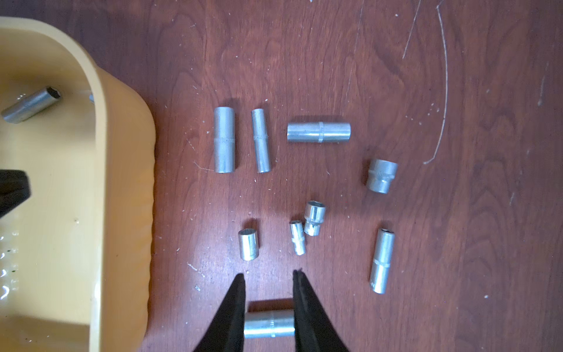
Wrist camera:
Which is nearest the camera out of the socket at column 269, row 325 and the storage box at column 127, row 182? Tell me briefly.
The storage box, it seems.
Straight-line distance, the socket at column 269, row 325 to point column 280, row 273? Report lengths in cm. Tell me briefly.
Somewhere around 3.6 cm.
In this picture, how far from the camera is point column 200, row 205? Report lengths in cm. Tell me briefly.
16.9 cm, roughly.
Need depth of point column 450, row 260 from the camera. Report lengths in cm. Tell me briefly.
15.9 cm or so.
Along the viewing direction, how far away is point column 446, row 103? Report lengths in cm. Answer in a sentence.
That's 15.5 cm.
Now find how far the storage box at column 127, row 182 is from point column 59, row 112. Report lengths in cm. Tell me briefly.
Approximately 11.1 cm.
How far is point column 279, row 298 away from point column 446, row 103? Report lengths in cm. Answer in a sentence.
They're about 20.0 cm apart.
